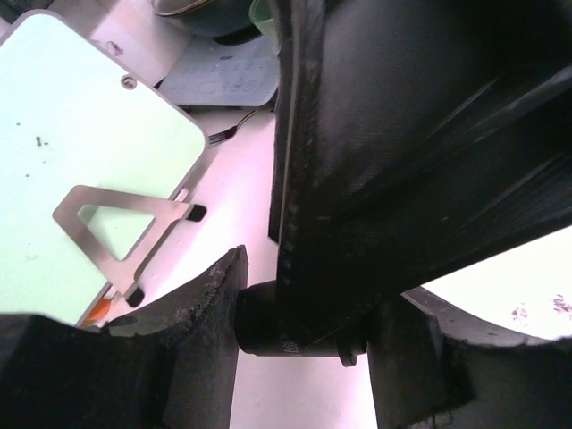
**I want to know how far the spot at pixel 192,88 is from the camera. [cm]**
around 54 centimetres

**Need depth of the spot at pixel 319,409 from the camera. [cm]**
around 28 centimetres

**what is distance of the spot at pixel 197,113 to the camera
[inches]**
around 23 inches

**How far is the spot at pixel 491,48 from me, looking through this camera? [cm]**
around 6 centimetres

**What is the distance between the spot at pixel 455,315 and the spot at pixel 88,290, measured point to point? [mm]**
around 425 millimetres

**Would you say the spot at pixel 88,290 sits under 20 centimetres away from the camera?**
no

